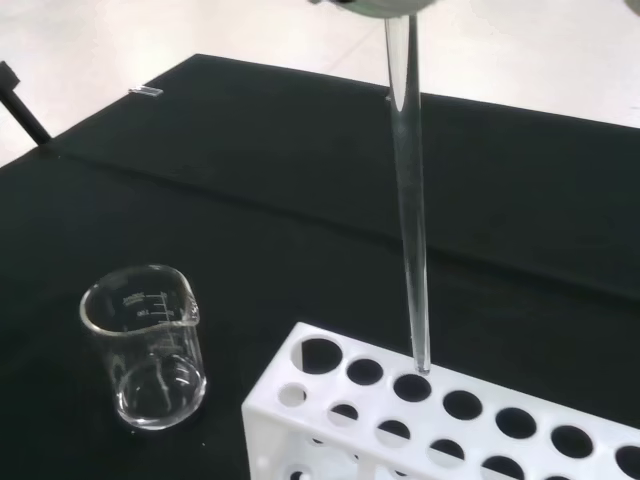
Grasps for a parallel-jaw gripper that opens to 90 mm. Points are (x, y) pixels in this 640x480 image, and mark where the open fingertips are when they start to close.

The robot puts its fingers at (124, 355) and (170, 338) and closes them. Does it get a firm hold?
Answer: No

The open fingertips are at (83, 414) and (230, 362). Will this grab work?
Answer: No

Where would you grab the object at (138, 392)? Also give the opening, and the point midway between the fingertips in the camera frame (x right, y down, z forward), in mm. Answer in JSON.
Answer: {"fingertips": [[79, 364], [211, 323]], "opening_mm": 90, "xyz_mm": [-121, 71, 424]}

